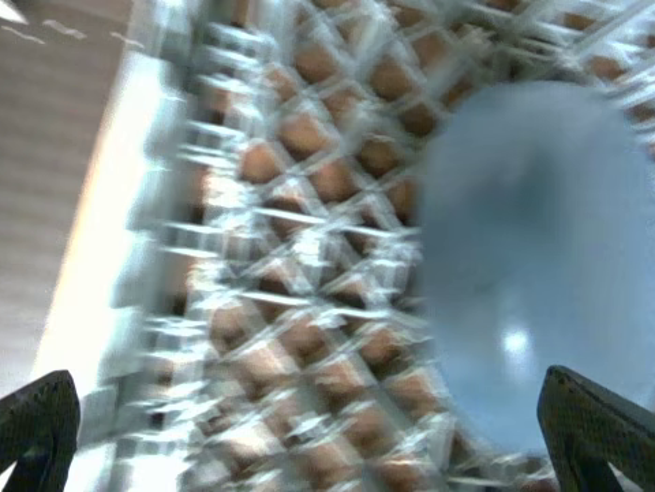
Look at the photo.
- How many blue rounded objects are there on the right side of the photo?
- One
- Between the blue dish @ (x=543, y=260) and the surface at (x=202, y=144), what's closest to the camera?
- the blue dish @ (x=543, y=260)
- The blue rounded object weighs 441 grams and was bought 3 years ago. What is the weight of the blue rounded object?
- 441 grams
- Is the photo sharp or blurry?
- Blurry
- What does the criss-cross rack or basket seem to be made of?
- It seems to be made of clear or translucent plastic.
